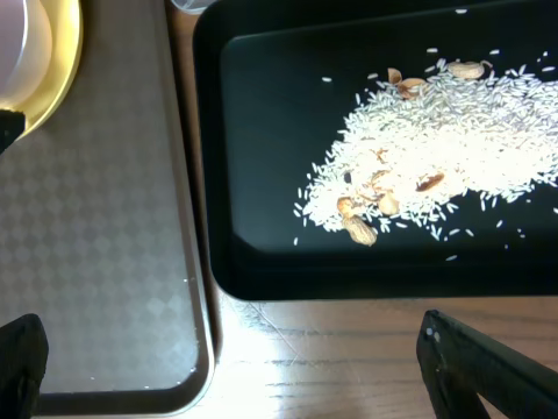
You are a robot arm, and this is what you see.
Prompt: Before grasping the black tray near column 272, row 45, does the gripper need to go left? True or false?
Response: False

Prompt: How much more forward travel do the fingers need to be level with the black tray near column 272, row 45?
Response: Approximately 211 mm

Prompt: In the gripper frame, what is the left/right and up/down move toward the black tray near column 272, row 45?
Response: Right 32 mm / up 65 mm

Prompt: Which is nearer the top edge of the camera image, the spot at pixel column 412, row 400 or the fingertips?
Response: The fingertips

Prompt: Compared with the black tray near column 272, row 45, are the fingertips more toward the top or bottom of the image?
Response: Bottom

